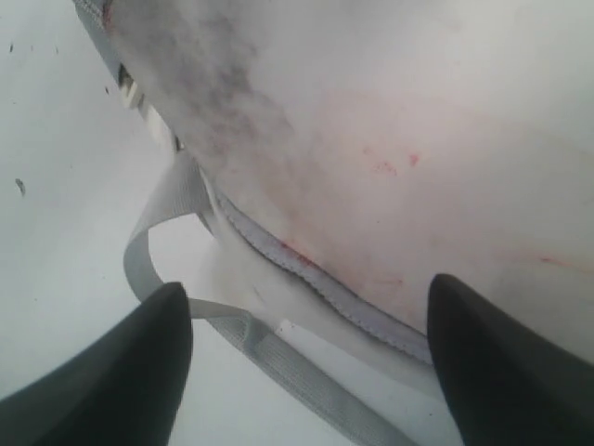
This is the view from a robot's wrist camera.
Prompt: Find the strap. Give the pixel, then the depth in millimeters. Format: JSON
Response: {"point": [139, 263], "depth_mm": 265}

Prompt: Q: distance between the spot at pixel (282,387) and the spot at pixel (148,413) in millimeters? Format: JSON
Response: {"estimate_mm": 166}

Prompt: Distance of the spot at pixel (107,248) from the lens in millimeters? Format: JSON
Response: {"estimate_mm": 274}

